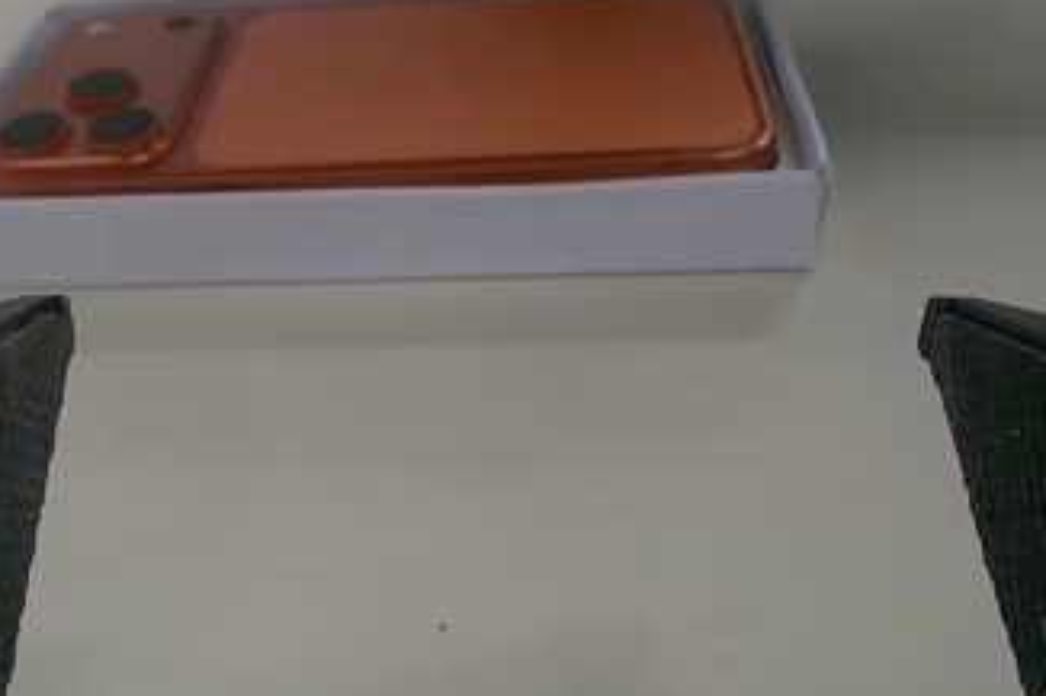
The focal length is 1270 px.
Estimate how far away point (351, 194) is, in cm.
23.4
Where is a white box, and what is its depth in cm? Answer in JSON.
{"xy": [704, 222], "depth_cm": 22.8}
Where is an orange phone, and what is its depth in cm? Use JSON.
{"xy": [624, 78], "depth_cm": 25.4}
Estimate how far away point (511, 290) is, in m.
0.237
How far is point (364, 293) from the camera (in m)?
0.240
